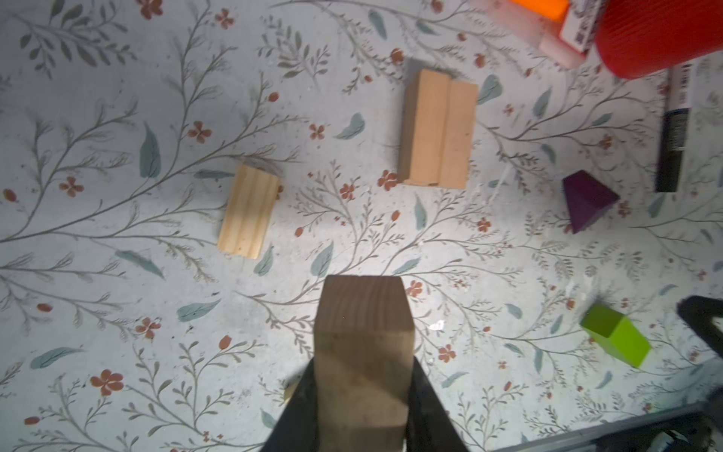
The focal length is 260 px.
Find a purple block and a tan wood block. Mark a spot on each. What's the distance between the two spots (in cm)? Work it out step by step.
Purple block: at (591, 198), depth ≈ 24.3 cm
Tan wood block: at (254, 189), depth ≈ 18.3 cm
Gap across the image ≈ 29.6 cm
Depth gap = 24.3 − 18.3 = 6.0 cm
Total distance = √(gap across the image² + depth gap²) = √(29.6² + 6.0²) = 30.2 cm
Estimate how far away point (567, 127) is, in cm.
25.4
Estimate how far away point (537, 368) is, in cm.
28.1
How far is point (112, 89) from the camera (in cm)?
16.9
